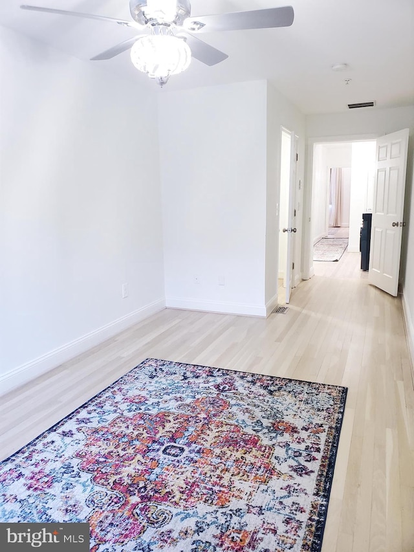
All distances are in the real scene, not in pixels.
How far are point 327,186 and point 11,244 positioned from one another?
11.3 m

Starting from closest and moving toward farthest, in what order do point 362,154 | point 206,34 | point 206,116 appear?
point 206,34
point 206,116
point 362,154

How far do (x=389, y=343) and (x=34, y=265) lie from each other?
3128 millimetres

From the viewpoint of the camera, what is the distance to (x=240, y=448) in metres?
2.22

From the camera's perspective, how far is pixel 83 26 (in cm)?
271

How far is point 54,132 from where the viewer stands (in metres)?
3.18

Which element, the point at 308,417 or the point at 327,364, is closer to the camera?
the point at 308,417

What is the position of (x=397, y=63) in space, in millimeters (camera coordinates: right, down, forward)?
(1676, -1866, 3564)

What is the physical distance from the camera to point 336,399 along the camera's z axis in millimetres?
2729

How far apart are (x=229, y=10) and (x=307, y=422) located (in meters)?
2.59

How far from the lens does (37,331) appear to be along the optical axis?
10.4 feet

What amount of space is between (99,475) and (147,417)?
57 centimetres

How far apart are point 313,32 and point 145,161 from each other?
87.1 inches

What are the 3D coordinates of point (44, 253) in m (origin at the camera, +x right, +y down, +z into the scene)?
(-1.27, -0.17, 3.17)

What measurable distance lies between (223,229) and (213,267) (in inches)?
18.3

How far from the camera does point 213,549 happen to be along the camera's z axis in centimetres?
159

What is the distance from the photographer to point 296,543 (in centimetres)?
161

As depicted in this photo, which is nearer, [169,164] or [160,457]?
[160,457]

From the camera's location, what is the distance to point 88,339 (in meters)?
3.70

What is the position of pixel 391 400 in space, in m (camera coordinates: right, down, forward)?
(1.24, 0.83, 2.71)

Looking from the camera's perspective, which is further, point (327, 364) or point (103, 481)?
point (327, 364)

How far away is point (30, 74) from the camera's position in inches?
115

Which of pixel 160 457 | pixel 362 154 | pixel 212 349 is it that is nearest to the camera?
pixel 160 457
